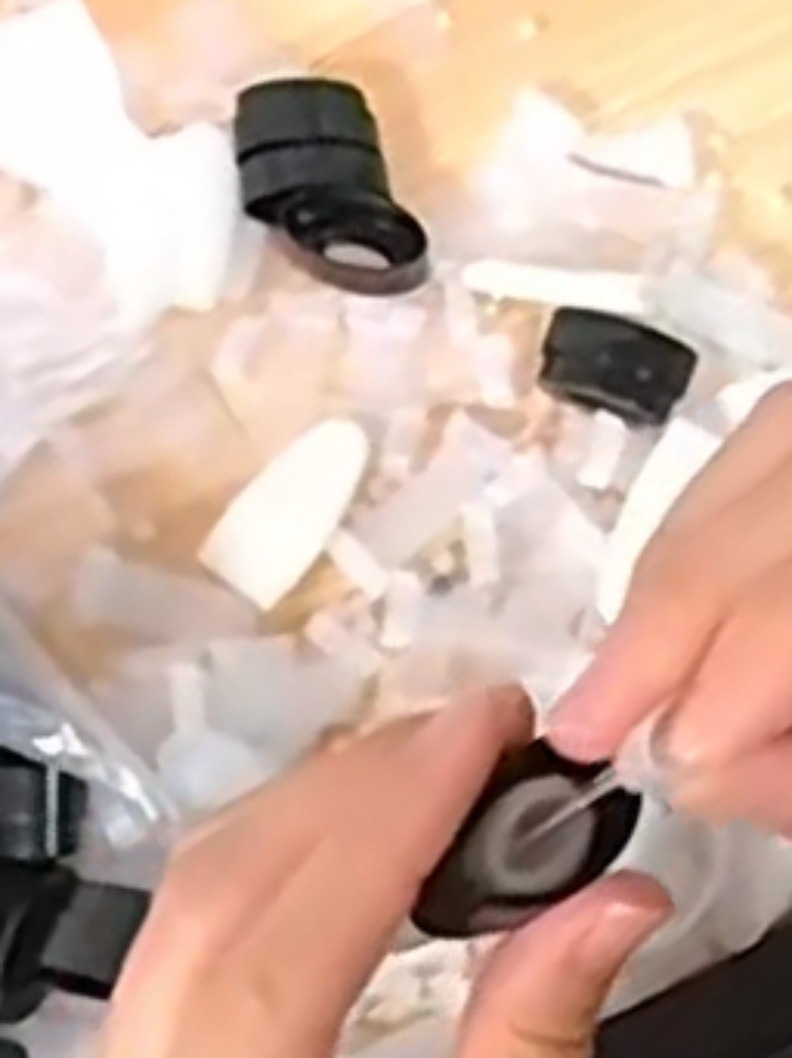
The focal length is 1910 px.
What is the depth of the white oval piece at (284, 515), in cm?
41.9
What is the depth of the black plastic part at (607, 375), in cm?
42.5
